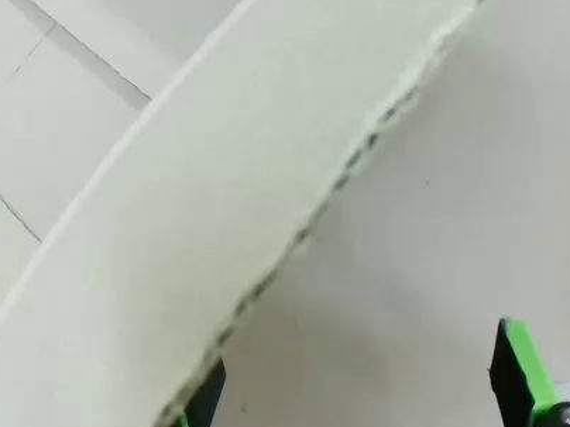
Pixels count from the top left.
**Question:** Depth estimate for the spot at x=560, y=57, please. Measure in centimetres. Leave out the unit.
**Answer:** 27.4

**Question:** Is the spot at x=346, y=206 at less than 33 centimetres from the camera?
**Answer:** yes

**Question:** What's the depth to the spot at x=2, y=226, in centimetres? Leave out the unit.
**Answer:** 25.3

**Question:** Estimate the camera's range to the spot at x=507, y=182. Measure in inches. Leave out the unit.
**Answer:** 10.4

